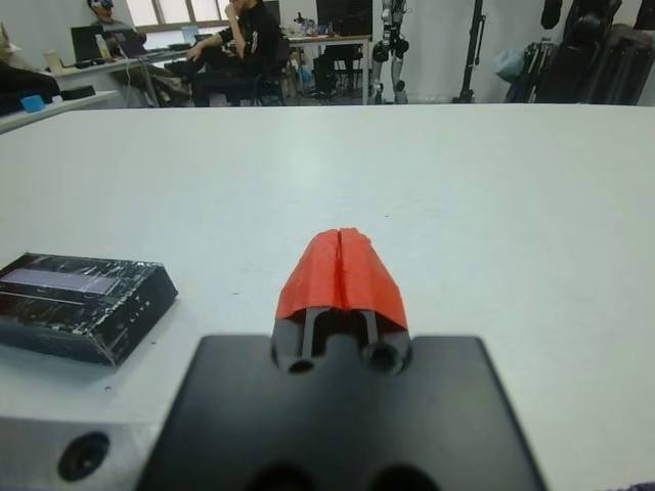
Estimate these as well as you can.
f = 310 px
Is the spot at pixel (478,167) more remote from the camera than the spot at pixel (92,338)?

Yes.

Find the depth of the spot at pixel (585,90).

161.5 centimetres.

What's the z-distance of the spot at pixel (15,88) from the camera?

83.0 centimetres.

is the spot at pixel (312,131) more distant from the lens than the spot at pixel (480,333)

Yes.

Estimate the distance from the camera to the spot at pixel (619,342).

15.2 centimetres.

What is the true 3D distance from the spot at pixel (585,90) to the spot at pixel (92,338)?

229.1 centimetres.

